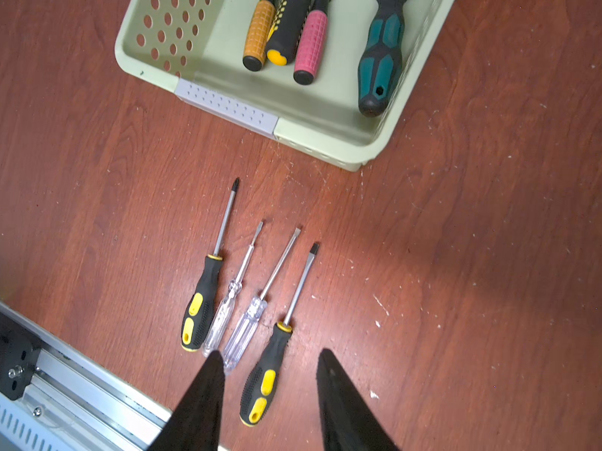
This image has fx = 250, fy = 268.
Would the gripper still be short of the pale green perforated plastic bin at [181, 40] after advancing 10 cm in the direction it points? Yes
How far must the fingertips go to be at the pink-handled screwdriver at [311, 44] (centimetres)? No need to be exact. 23 cm
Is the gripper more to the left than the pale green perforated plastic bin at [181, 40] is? No
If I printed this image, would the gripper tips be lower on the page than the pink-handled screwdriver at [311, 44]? Yes
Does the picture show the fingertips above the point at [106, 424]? Yes
